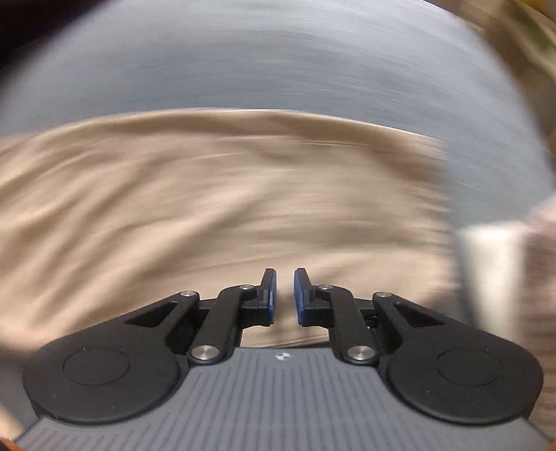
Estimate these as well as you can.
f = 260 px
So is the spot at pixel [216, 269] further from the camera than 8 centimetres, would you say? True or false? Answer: true
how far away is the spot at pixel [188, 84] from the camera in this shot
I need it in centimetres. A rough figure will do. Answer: Somewhere near 20 centimetres.
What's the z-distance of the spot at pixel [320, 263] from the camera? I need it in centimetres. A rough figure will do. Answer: Approximately 19 centimetres.
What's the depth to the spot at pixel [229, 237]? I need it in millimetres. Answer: Estimated at 181 millimetres.
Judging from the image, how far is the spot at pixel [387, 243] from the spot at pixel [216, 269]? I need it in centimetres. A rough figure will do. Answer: Looks like 13 centimetres.
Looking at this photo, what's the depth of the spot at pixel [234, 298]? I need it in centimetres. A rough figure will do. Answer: 9 centimetres from the camera.
